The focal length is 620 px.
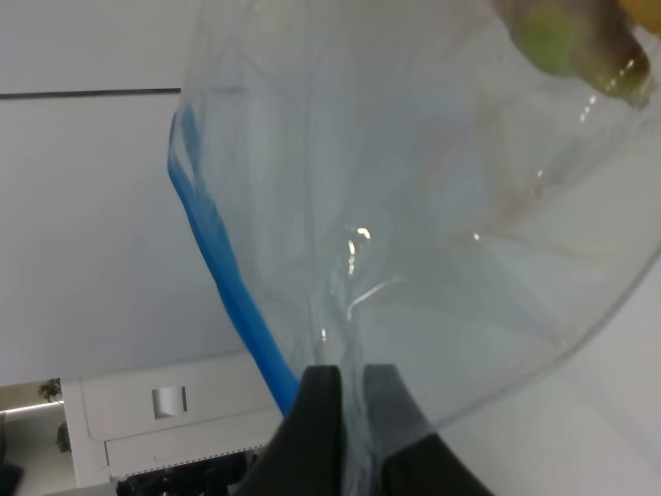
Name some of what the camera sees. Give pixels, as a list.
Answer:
- blue strip (222, 280)

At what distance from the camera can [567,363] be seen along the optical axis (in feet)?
0.90
